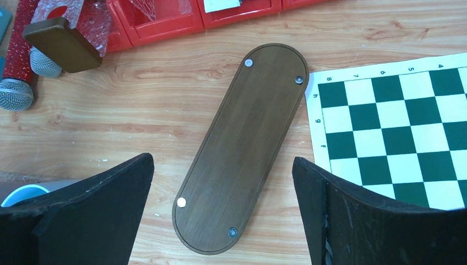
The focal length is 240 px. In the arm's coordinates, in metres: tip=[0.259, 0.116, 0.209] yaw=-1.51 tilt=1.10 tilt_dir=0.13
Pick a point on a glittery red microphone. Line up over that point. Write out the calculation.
Glittery red microphone: pixel (16, 96)
Going straight down, the gripper lands at: (247, 172)
Error right in the image ≈ -0.378 m
Error up in the image ≈ 0.127 m
Image right, in the arm's axes = (cos(yaw), sin(yaw)) = (cos(-1.51), sin(-1.51)) = (0.061, -0.998)
Image up, in the arm's axes = (-sin(yaw), cos(yaw)) = (0.998, 0.061)
Move = error right · image right + error up · image up = -0.378 · (0.061, -0.998) + 0.127 · (0.998, 0.061) = (0.104, 0.385) m
New position = tip + move = (0.259, 0.116) + (0.104, 0.385) = (0.363, 0.501) m
Length of the move = √(0.104² + 0.385²) = 0.399 m
Lined up before moving (within 0.02 m)? 0.399 ≥ 0.02, so no
